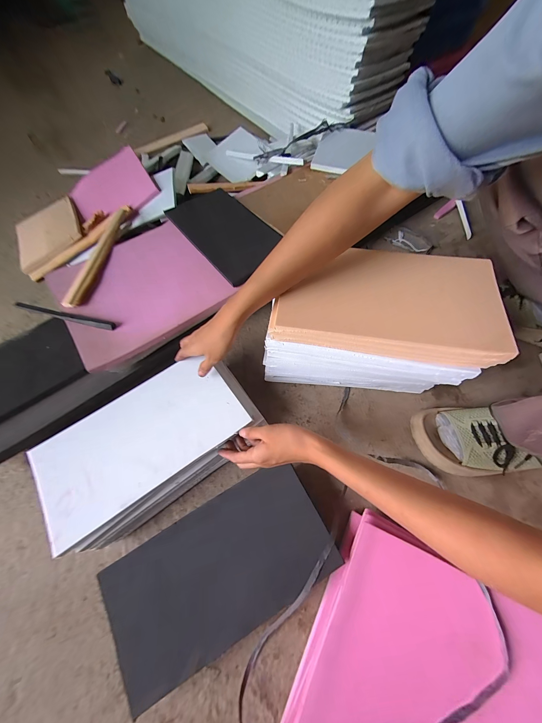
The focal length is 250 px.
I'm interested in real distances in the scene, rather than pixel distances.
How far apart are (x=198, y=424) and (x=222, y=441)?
1.83 inches

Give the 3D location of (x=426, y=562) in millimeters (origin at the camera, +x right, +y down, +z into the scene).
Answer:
(195, 252, 305)

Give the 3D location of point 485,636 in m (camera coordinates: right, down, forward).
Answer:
(0.245, 0.314, 0.277)

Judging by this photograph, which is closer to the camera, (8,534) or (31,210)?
(8,534)

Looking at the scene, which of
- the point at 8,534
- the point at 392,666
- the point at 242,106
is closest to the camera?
the point at 392,666

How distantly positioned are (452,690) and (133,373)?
0.571m

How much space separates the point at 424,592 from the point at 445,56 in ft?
4.627

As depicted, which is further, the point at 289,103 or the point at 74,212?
the point at 289,103

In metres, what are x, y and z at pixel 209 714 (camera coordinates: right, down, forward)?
(-0.073, 0.428, 0.297)

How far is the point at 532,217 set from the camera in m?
0.299

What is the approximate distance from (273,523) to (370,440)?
0.681ft

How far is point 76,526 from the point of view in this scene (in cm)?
31.7

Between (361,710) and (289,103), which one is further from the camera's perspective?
(289,103)

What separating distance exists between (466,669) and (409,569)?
0.099 metres

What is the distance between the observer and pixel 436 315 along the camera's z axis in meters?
0.319

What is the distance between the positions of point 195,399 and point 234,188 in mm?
581

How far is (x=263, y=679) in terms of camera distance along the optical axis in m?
0.309

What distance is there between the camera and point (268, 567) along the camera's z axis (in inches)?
12.27

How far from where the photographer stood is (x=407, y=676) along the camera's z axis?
27.3cm

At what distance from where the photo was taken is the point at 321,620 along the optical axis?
0.312m

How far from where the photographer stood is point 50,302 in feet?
1.869

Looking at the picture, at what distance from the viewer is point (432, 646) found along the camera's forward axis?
0.923 feet

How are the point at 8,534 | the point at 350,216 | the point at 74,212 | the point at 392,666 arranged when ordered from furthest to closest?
the point at 74,212, the point at 8,534, the point at 392,666, the point at 350,216
